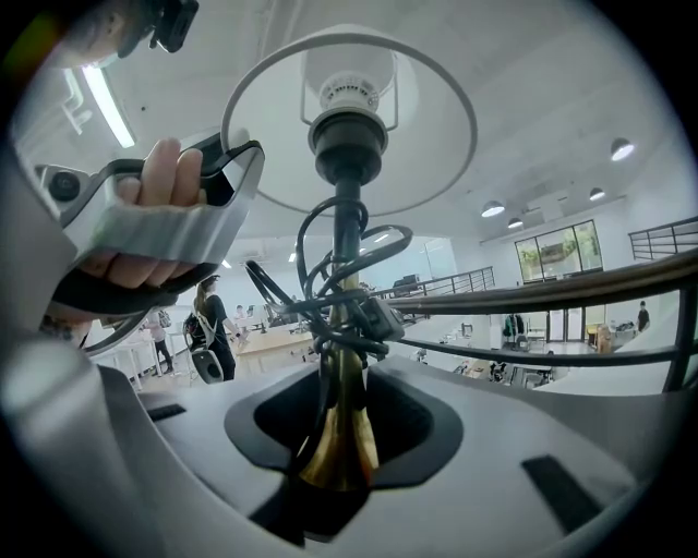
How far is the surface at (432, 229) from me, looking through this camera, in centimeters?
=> 385.6
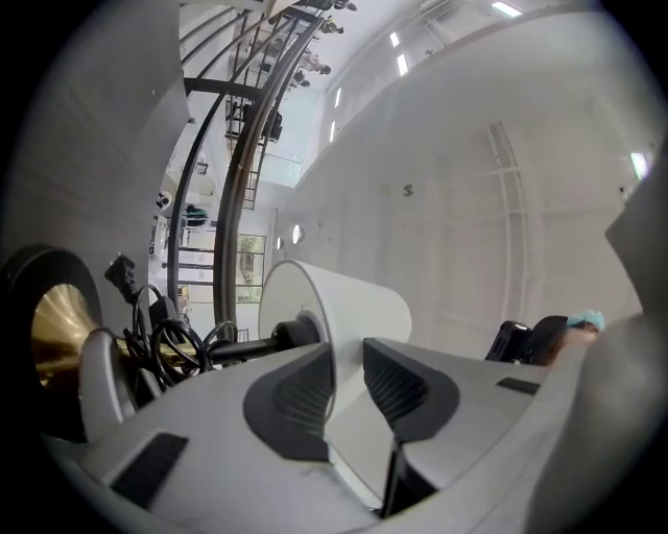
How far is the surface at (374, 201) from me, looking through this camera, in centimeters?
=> 359.4
